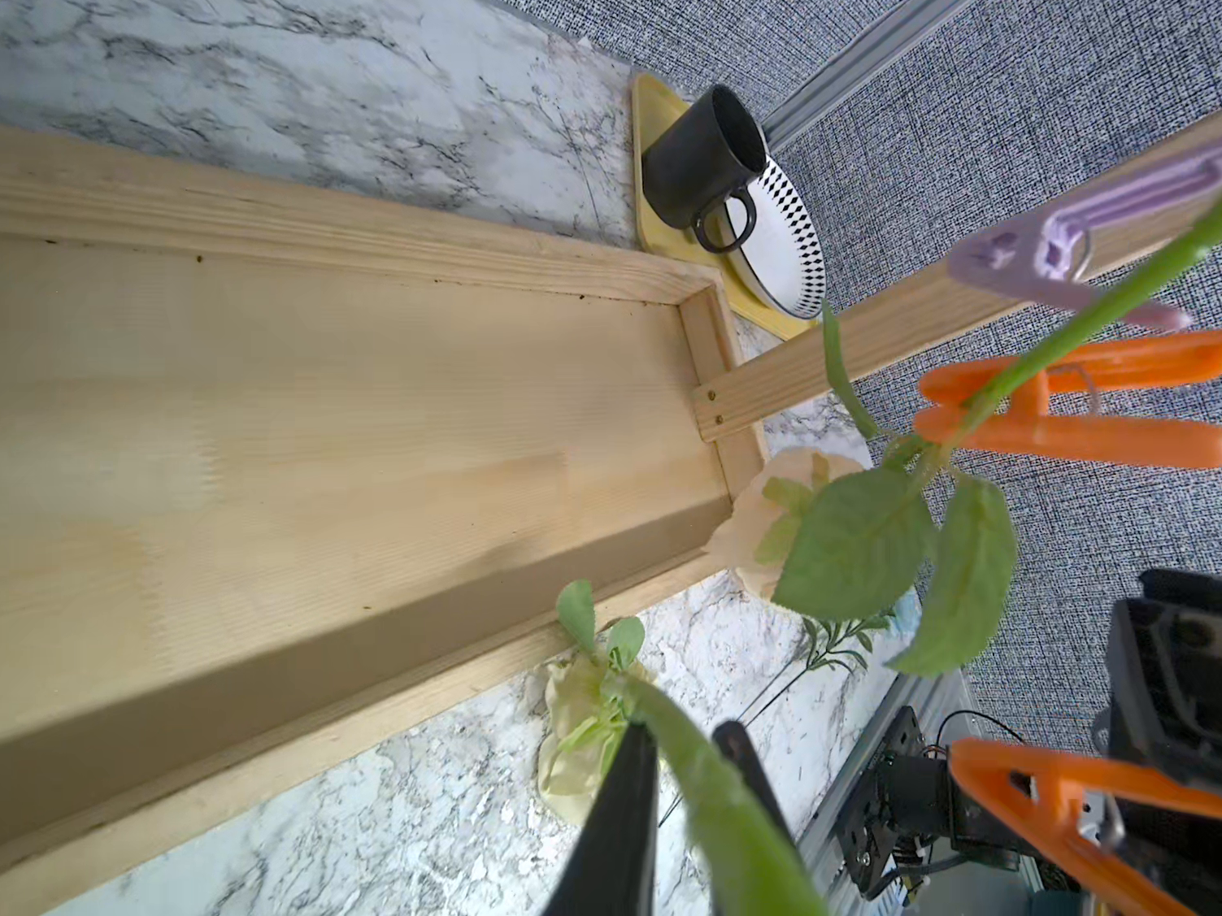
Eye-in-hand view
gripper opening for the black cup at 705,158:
11.9 cm.
